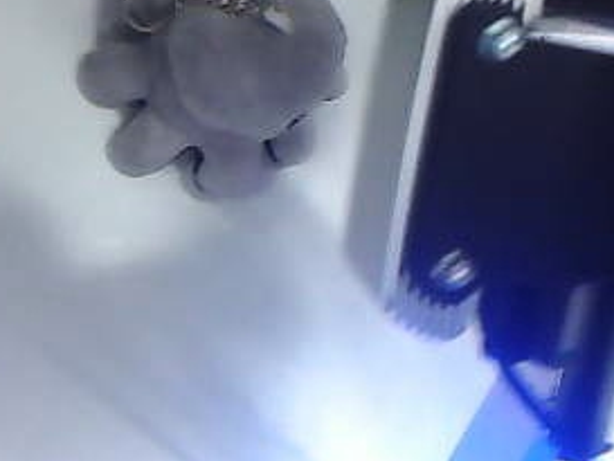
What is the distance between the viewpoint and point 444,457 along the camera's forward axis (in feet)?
1.28

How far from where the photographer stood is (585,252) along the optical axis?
0.20 meters

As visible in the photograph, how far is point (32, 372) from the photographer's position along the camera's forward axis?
1.073 feet

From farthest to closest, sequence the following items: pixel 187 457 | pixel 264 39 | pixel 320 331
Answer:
pixel 320 331
pixel 187 457
pixel 264 39

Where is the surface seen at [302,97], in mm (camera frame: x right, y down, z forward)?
(-1, -42, 325)

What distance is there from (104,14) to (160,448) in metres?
0.15

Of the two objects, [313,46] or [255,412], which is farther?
[255,412]

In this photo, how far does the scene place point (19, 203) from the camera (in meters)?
0.33

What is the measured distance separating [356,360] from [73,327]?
10.4 centimetres

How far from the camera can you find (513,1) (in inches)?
7.17

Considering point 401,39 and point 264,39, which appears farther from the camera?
point 264,39

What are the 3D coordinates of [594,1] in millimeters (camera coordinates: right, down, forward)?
(68, -54, 234)

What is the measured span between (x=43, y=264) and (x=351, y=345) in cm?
11.4

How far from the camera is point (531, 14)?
0.605 ft

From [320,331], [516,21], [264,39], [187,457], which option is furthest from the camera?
[320,331]

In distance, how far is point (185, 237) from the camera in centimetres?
35.5

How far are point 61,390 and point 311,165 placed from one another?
0.12 meters

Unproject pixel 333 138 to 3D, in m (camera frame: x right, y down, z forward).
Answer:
(0.010, -0.035, 0.388)

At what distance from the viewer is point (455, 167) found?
0.19 meters

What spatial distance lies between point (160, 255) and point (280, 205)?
4.8cm

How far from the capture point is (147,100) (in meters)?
0.34

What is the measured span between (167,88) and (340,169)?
82mm

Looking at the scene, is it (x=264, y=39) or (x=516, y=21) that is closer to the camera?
(x=516, y=21)
